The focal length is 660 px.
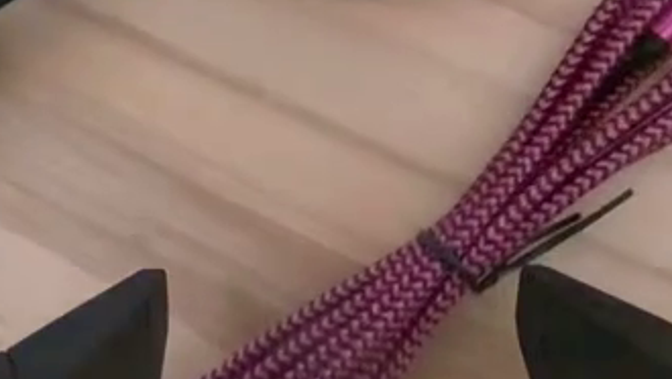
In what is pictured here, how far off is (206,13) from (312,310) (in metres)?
0.070

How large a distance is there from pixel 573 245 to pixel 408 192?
0.109 ft

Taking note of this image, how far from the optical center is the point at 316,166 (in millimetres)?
138

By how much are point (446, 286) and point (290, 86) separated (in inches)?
2.07

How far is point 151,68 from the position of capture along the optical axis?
0.144 m

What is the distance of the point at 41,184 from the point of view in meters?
0.142

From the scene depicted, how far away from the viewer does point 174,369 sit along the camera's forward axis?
5.24 inches

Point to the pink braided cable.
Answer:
[516,237]

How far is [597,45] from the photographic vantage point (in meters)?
0.128

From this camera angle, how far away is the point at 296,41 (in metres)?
0.143

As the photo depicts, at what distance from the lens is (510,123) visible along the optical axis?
136 mm

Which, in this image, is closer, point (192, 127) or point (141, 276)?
point (141, 276)

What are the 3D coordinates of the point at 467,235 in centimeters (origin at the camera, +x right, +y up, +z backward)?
(2.4, -0.9, -12.6)

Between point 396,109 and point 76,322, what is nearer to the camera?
point 76,322

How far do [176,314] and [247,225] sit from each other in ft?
0.078

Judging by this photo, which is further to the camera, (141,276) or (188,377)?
(188,377)

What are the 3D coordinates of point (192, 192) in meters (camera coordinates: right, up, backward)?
(-0.031, -0.001, -0.139)

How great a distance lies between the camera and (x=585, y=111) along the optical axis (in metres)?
0.128
